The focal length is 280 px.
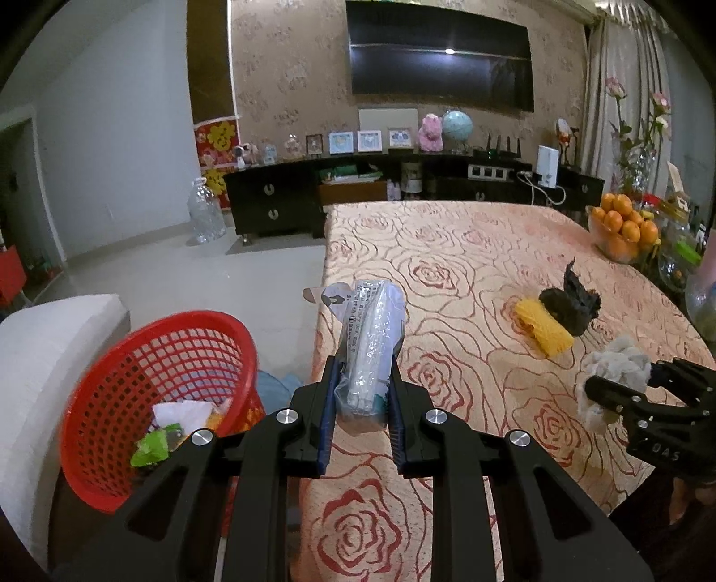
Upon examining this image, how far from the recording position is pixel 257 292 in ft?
3.61

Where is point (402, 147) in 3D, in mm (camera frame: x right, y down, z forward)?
(225, -774, 1264)

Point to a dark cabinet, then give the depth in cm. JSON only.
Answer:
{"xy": [403, 188], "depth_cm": 150.4}

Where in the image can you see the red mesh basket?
[102,385]

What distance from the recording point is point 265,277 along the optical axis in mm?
1191

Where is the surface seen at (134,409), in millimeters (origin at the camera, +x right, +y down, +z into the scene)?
(-241, 120, 207)

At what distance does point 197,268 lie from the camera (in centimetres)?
133.6

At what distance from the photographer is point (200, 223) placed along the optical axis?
1.58 m

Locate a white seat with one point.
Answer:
(40, 358)

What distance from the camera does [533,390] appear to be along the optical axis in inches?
8.25

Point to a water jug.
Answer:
[204,210]

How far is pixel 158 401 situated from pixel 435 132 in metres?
1.48

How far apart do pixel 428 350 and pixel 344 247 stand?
25.8 centimetres

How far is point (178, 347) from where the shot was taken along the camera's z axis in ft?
0.82

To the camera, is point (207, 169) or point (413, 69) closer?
point (413, 69)

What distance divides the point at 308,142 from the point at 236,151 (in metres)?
0.40

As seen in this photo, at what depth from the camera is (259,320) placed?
0.96 metres

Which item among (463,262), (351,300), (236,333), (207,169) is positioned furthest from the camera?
(207,169)

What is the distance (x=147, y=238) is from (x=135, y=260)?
13.98 inches

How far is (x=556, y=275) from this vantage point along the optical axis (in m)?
0.36

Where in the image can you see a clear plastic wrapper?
[369, 340]

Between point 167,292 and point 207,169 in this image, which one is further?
point 207,169
